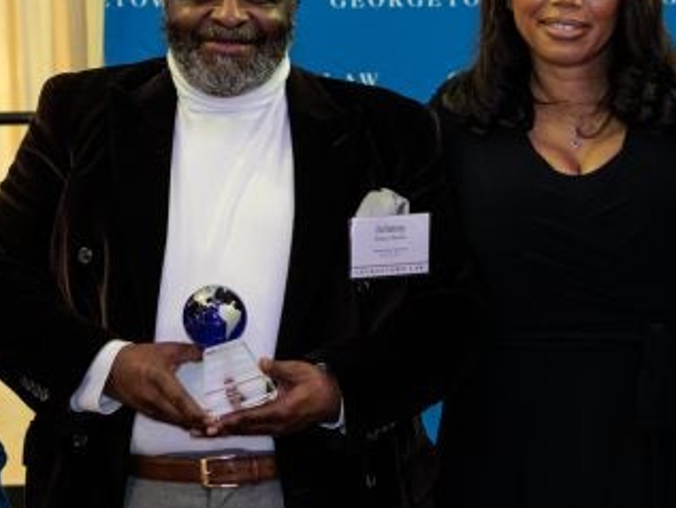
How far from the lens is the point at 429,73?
6255mm

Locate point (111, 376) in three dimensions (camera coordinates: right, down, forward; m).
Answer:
(-0.31, 0.17, 2.44)

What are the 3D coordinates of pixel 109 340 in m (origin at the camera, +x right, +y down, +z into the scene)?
(-0.32, 0.12, 2.50)

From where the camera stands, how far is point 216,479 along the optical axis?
2.51 meters

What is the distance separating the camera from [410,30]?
6224 millimetres

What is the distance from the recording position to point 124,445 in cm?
253

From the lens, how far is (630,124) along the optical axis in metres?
2.83

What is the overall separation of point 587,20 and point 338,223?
0.56 m

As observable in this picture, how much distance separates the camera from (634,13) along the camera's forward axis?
2.83m

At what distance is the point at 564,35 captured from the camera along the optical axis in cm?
278

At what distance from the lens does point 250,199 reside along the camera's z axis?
2578 mm

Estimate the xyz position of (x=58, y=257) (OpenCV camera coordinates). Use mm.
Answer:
(-410, 5, 2583)

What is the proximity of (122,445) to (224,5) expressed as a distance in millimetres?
651

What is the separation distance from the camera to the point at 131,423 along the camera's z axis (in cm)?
253
